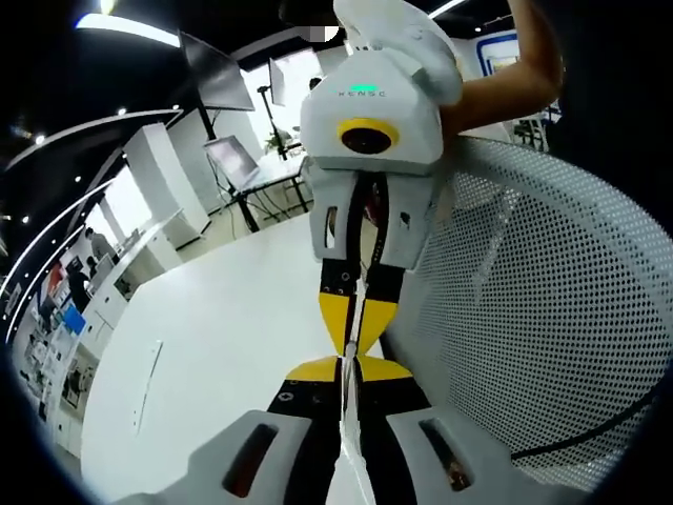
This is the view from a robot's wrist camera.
What depth does the camera see the white table @ x=230, y=316 at?
A. 95.6 cm
B. 45.8 cm
B
Relative to the camera, is point x=179, y=107 farther off than point x=267, y=385?
A. Yes
B. No
A
Less than 30 cm between the lens and point x=309, y=281?
A. Yes
B. No
B
Let me know how far beyond point x=296, y=239 point x=156, y=187 sits along the viewing direction.
A. 241.1 cm
B. 123.1 cm
A
Depth estimate for point x=412, y=244, please.
A. 14.7 cm
B. 2.5 cm
C. 4.5 cm
D. 8.1 cm
A
Estimate how far from the lens point x=338, y=263 is.
A. 130.7 cm
B. 16.2 cm
C. 65.2 cm
D. 32.6 cm
B
Distance, point x=309, y=281 to the white table @ x=230, y=316?
A. 20.8 cm
B. 13.0 cm
A
